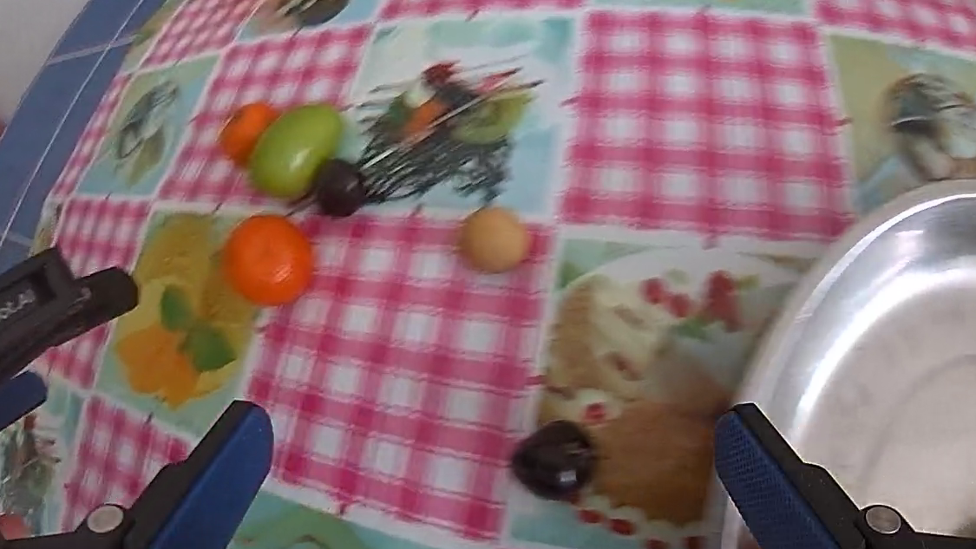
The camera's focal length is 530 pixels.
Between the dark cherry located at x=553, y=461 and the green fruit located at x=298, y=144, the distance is 17.5 cm.
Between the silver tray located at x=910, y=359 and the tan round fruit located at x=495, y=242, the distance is 16.8 cm.
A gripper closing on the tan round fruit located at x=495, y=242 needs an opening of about 2.5 cm.
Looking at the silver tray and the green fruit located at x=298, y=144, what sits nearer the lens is the silver tray.
